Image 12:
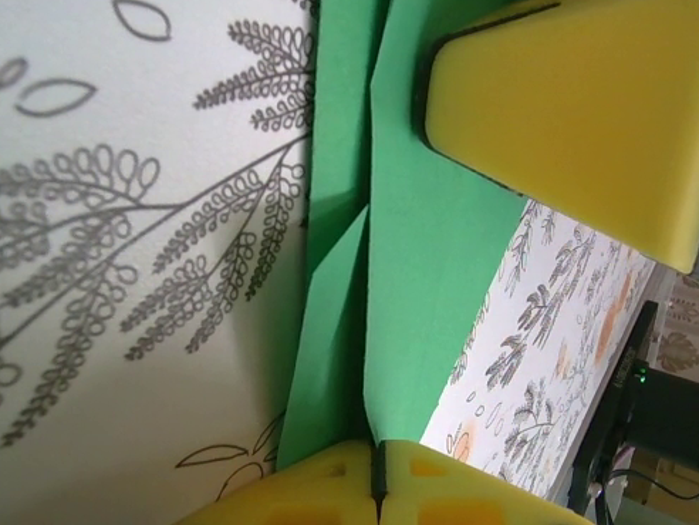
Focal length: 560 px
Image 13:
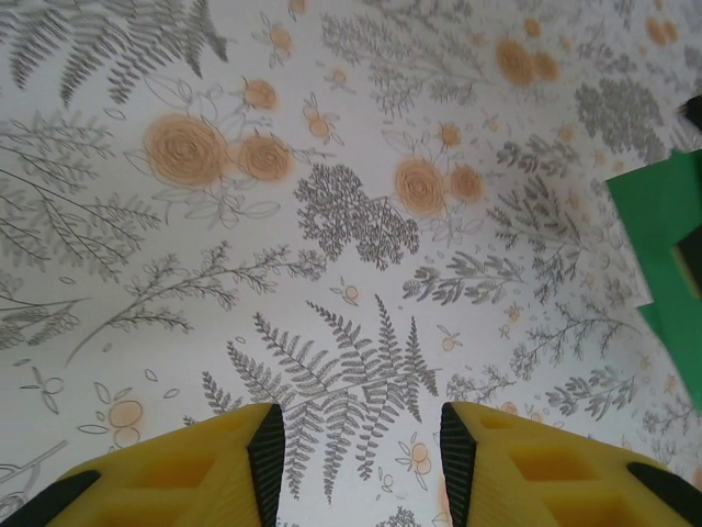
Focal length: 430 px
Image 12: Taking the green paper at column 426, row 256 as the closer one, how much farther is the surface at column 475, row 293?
Taking the green paper at column 426, row 256 as the reference, the surface at column 475, row 293 is farther away by 2.6 centimeters.
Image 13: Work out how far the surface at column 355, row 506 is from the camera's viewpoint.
Seen from the camera, the surface at column 355, row 506 lies at a depth of 22.1 centimeters.
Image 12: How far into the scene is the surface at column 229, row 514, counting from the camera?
The distance from the camera to the surface at column 229, row 514 is 6.8 centimeters.
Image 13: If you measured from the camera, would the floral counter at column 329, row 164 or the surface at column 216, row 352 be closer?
Of the floral counter at column 329, row 164 and the surface at column 216, row 352, the shallower in depth is the surface at column 216, row 352.
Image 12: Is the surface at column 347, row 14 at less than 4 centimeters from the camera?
no
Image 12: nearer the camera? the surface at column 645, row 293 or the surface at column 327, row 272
Comparing how far the surface at column 645, row 293 and the surface at column 327, row 272 are from the camera, the nearer is the surface at column 327, row 272.
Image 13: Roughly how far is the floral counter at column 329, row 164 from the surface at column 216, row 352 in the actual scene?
The 3D distance between the floral counter at column 329, row 164 and the surface at column 216, row 352 comes to 12.7 centimeters.
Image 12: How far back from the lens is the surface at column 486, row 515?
The estimated depth of the surface at column 486, row 515 from the camera is 7.0 centimeters.
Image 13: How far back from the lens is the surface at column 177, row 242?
The camera depth at the surface at column 177, row 242 is 20.9 centimeters.
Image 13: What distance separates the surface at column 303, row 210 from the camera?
The camera is separated from the surface at column 303, row 210 by 24.4 centimeters.
